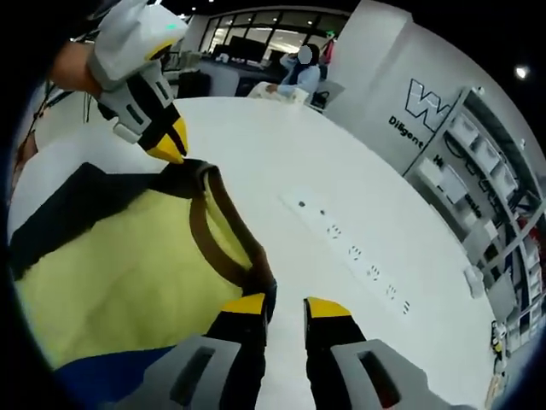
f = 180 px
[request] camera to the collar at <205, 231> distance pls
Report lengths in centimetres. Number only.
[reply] 16.8
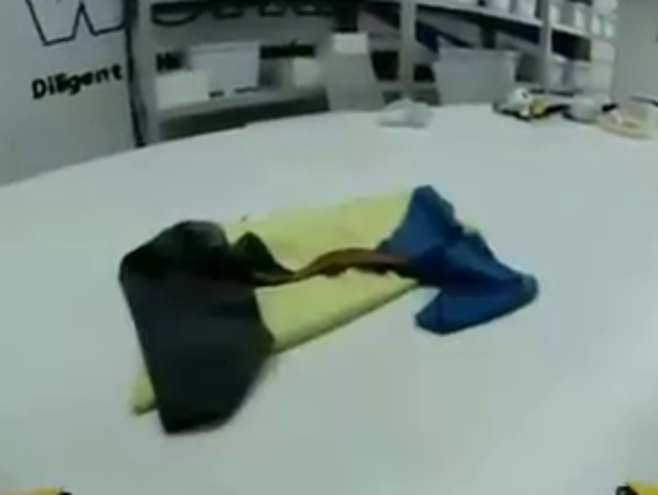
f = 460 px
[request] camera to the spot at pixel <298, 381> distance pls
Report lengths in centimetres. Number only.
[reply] 29.7
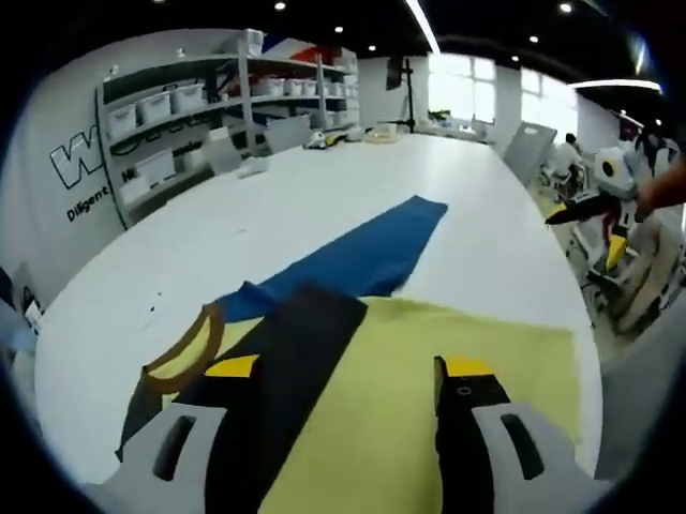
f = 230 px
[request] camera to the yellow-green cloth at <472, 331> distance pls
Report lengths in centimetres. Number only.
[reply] 20.1
